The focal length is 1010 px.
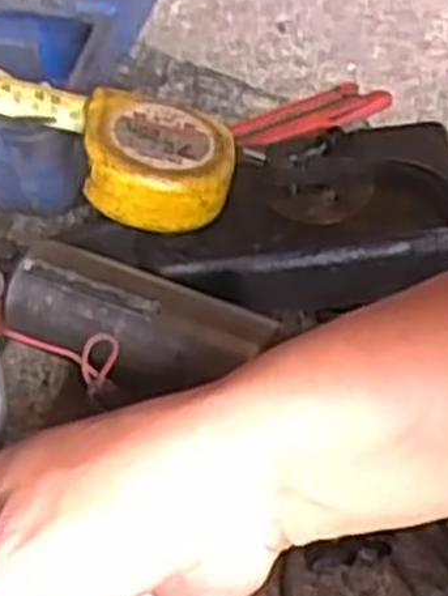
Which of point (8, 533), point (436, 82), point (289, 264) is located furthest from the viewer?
point (436, 82)

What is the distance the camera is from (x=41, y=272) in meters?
0.427

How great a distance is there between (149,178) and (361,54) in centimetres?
73.1

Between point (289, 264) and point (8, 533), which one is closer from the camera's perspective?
point (8, 533)

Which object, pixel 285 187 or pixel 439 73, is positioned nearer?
pixel 285 187

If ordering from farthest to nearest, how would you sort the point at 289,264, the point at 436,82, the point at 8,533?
the point at 436,82 > the point at 289,264 > the point at 8,533

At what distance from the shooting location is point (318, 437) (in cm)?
30.1

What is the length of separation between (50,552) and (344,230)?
10.25 inches

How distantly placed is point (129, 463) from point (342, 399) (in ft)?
0.217

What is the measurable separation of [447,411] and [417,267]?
0.706 ft

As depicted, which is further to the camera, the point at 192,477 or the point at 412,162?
the point at 412,162

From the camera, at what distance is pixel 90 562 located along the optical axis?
0.976ft

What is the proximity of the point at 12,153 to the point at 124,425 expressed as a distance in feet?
0.875

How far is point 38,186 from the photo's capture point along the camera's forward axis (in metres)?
0.555

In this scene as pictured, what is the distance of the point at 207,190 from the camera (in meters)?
0.487

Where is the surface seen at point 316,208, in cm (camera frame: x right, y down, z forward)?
(4.6, -4.4, 51.5)

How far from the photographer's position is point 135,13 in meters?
0.613

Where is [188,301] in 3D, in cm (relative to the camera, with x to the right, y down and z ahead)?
(-1.5, 0.2, 41.9)

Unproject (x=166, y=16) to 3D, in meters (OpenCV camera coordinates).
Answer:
(-0.068, -0.329, 1.216)

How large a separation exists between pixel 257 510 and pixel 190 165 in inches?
8.80

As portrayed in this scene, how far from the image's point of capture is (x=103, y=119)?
49.8cm

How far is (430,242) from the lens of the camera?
1.644ft

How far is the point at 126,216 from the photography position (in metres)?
0.488
